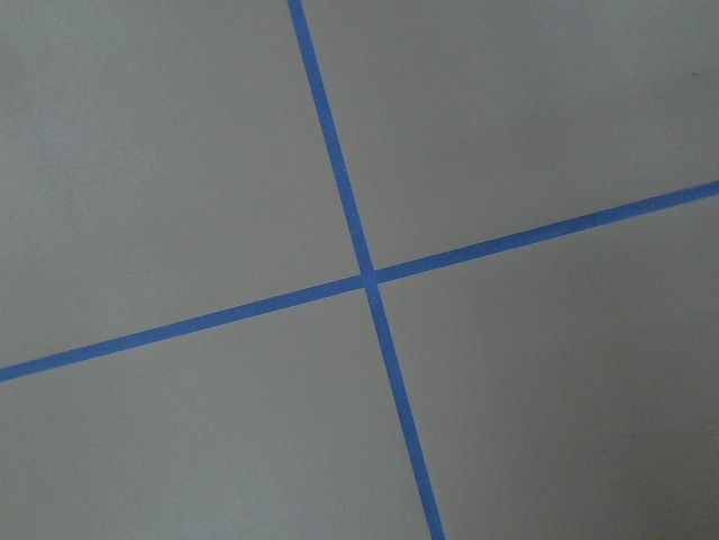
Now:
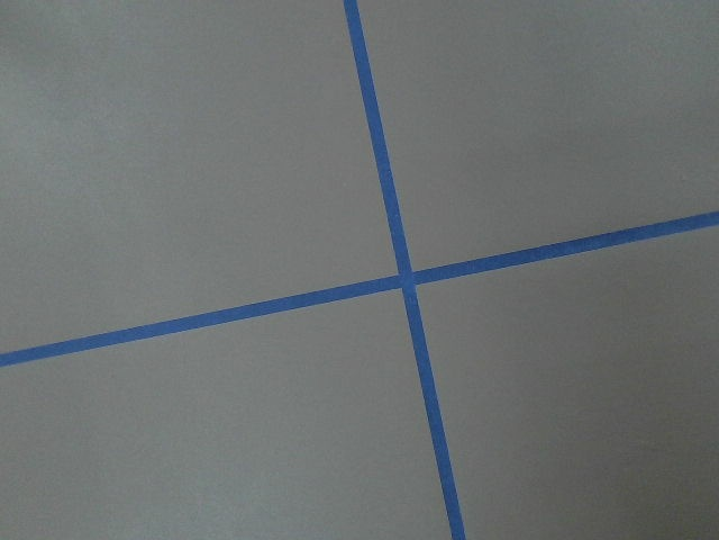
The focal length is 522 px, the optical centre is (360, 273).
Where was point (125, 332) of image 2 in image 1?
[85, 350]
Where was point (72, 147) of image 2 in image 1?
[20, 164]
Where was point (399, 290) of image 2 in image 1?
[362, 290]
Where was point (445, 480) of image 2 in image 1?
[420, 481]
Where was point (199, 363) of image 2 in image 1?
[163, 377]
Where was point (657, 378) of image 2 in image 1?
[629, 364]
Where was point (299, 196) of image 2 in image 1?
[254, 200]
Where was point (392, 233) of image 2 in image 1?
[351, 232]
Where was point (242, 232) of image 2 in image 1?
[198, 240]
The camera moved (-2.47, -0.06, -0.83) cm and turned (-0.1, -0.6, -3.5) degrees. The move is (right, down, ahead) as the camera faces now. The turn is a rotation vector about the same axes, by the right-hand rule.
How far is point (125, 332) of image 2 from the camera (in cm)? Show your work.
Same point in image 1: (85, 350)
Lens distortion: small
With the camera's turn undone = (85, 350) rotated by (0.1, 0.6, 3.5) degrees = (88, 332)
Shift in x = 88 - 125 = -37 px
Pixels from centre = 88 - 360 = -272 px
Depth = (focal length * move right - pixels from centre * move ahead) / shift = (522 * (-2.47) - (-272) * (-0.83)) / (-37) = (-1289.34 - 225.76) / (-37) = -1515.1 / (-37) = 40.9 cm
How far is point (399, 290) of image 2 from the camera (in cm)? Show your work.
Same point in image 1: (362, 290)
Lens distortion: small
With the camera's turn undone = (362, 290) rotated by (0.1, 0.6, 3.5) degrees = (366, 289)
Shift in x = 366 - 399 = -33 px
Pixels from centre = 366 - 360 = 6 px
Depth = (focal length * move right - pixels from centre * move ahead) / shift = (522 * (-2.47) - 6 * (-0.83)) / (-33) = (-1289.34 - (-4.98)) / (-33) = -1284.36 / (-33) = 38.9 cm
